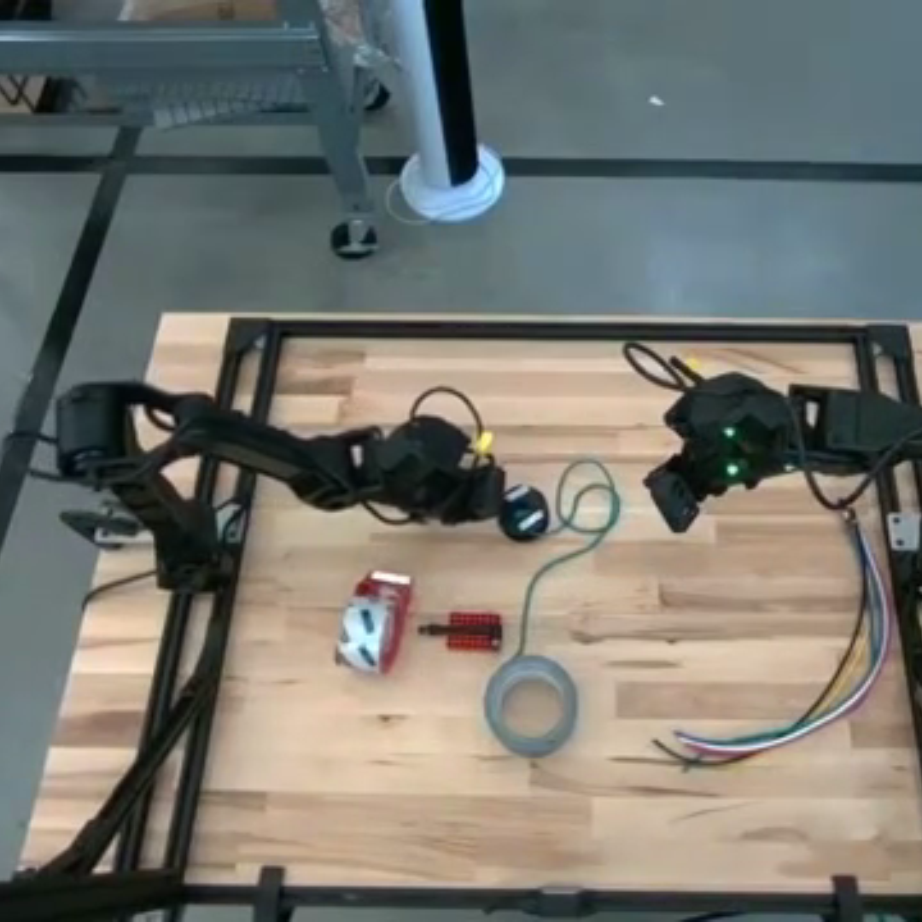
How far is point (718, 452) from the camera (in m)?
0.850
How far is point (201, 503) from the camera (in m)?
0.929
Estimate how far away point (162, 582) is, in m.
0.945
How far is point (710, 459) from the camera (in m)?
0.857
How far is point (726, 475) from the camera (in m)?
0.852
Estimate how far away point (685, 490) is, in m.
0.838
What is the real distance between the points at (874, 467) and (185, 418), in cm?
63.1
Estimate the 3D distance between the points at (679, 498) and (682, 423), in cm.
7.6
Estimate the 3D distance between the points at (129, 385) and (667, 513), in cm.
52.1
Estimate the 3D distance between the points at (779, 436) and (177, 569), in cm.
67.4
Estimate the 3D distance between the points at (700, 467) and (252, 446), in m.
0.452
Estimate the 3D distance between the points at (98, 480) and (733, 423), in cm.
56.7
